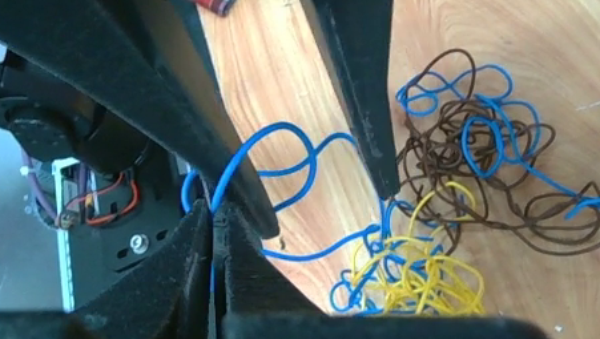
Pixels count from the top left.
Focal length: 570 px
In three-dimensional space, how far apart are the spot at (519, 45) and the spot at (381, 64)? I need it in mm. 261 millimetres.
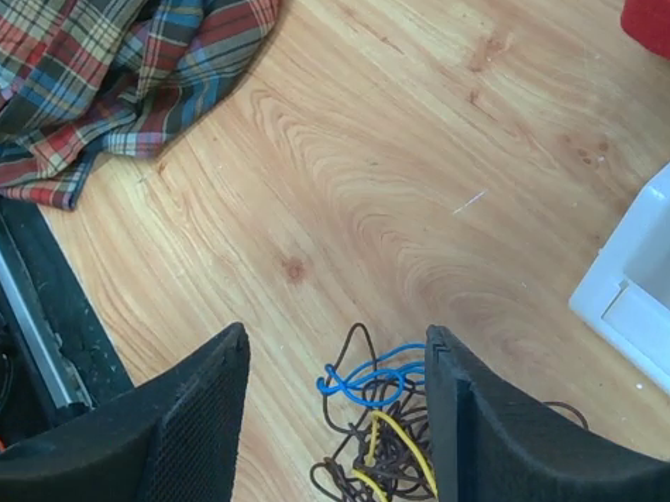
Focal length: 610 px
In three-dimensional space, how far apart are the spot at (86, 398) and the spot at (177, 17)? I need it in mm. 244 millimetres.
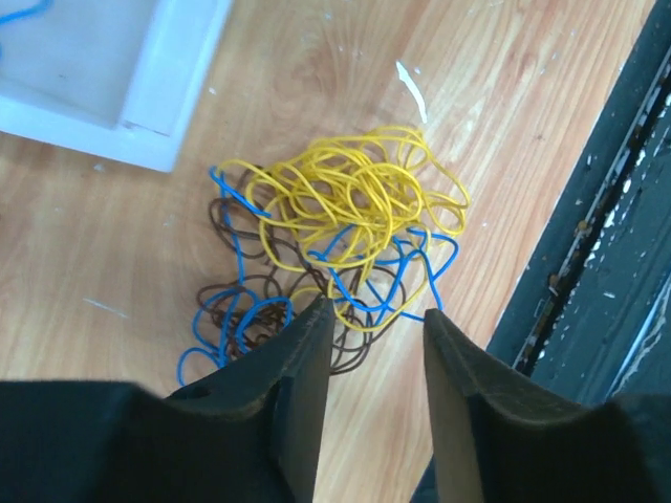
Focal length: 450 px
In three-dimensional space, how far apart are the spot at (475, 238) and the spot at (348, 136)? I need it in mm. 94 millimetres.
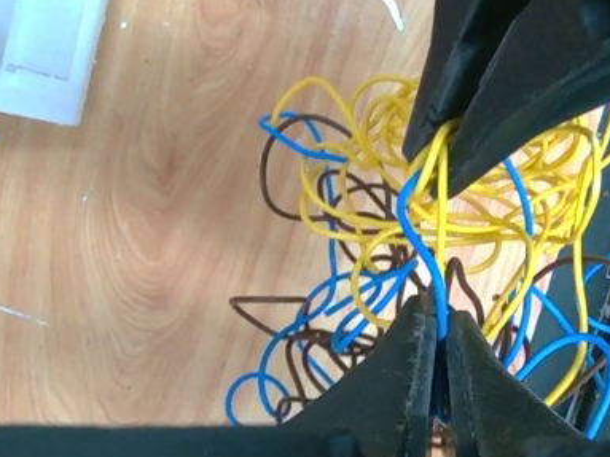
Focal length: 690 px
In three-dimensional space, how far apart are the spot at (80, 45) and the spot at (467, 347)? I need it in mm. 196 millimetres.
